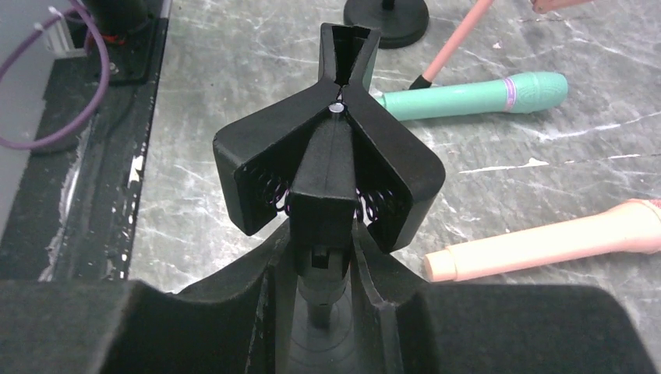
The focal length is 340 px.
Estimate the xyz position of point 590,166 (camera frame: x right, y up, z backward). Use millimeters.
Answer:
(276, 21, -365)

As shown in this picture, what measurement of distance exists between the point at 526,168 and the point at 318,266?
0.329m

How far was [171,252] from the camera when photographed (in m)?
0.316

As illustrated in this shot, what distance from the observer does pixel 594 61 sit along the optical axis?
1.425 ft

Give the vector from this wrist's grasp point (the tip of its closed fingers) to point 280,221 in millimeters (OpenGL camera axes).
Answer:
(-50, -17, -182)

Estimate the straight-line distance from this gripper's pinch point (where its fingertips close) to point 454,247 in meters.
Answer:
0.187

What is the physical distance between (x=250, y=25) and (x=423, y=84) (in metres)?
0.248

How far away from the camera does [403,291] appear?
0.072 metres

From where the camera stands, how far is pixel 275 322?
89mm

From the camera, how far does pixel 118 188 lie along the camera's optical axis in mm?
343

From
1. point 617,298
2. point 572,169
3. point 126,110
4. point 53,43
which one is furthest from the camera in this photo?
point 53,43

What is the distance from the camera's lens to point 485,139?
1.242ft

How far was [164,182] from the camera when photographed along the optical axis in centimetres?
34.8

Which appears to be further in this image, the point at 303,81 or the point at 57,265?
the point at 303,81

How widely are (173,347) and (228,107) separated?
0.382 m

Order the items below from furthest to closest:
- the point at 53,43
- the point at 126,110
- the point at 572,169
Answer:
the point at 53,43 > the point at 126,110 > the point at 572,169

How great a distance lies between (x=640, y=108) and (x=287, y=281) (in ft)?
1.625

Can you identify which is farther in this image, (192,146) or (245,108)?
(245,108)

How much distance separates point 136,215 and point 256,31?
0.278 m

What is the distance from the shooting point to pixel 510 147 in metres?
0.374

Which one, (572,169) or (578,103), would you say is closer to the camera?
(572,169)

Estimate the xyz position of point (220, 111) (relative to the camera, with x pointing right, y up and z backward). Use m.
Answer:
(-0.133, 0.085, -0.389)

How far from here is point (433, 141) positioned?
0.376 meters

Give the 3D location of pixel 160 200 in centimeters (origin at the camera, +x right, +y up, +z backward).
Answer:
(-17.7, -1.5, -33.9)

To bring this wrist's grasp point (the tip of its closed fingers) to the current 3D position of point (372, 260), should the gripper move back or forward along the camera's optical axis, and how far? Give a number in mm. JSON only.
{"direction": "back", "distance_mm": 54}

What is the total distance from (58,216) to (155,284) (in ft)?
0.406

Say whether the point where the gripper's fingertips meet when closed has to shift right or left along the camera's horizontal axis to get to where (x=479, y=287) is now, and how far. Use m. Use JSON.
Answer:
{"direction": "right", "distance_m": 0.020}
